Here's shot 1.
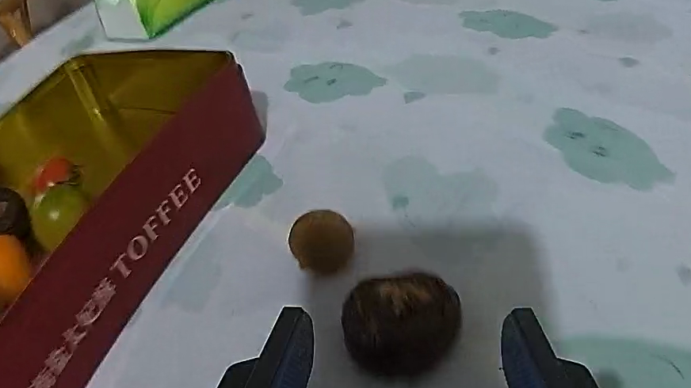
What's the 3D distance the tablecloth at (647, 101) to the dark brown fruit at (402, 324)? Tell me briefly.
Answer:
Somewhere around 0.191 meters.
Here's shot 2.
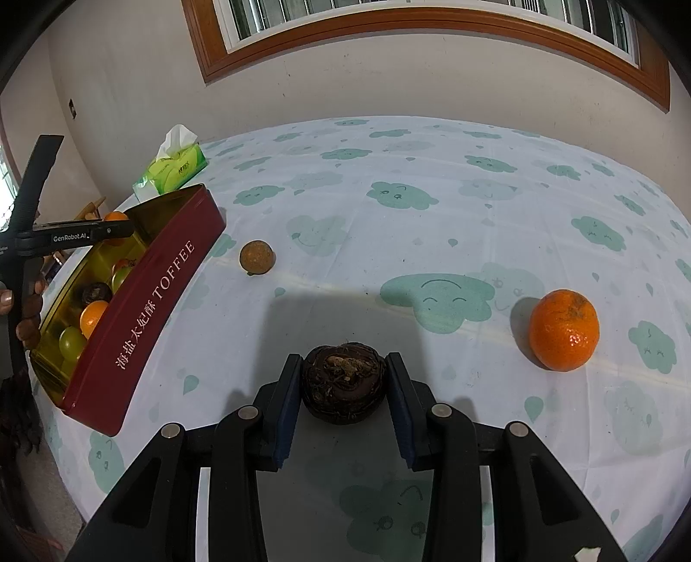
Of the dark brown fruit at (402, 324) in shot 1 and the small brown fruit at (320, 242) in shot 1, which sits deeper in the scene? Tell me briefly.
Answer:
The small brown fruit is the more distant one.
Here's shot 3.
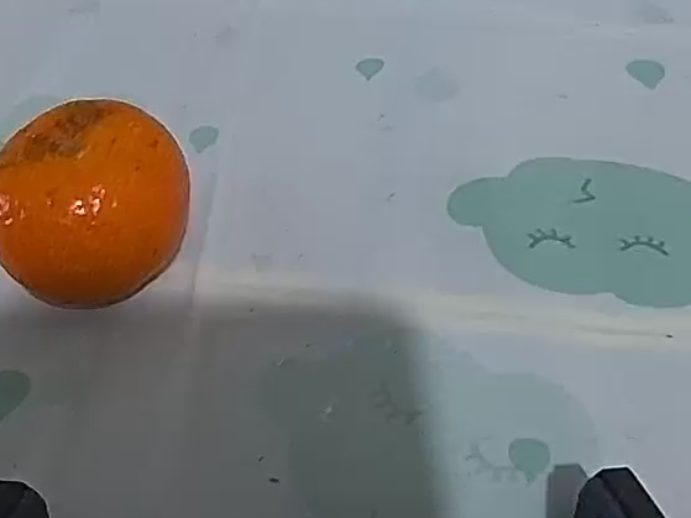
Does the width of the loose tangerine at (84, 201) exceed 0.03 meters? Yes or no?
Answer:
yes
